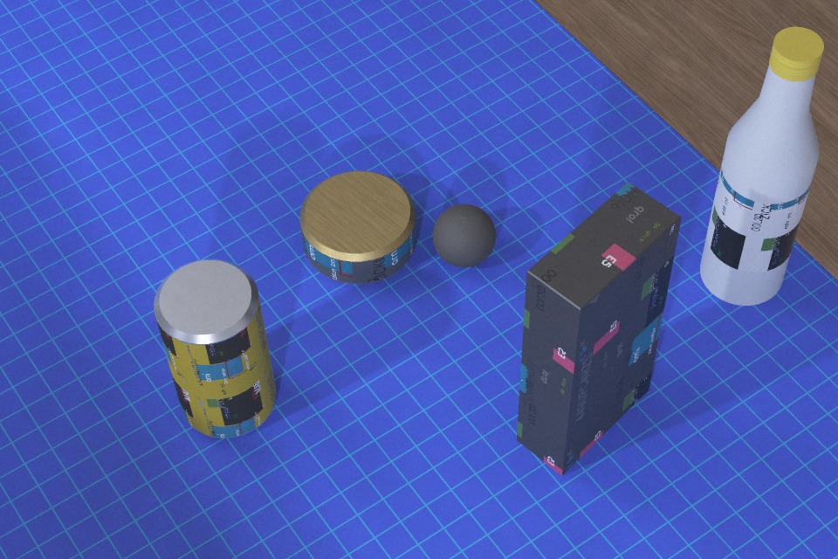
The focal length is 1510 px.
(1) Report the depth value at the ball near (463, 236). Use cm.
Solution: approximately 107.3 cm
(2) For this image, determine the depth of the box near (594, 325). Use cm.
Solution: approximately 88.0 cm
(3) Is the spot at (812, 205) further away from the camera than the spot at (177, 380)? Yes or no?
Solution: yes
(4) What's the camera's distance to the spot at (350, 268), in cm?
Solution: approximately 108.1 cm
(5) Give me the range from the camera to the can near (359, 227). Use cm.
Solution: approximately 108.8 cm
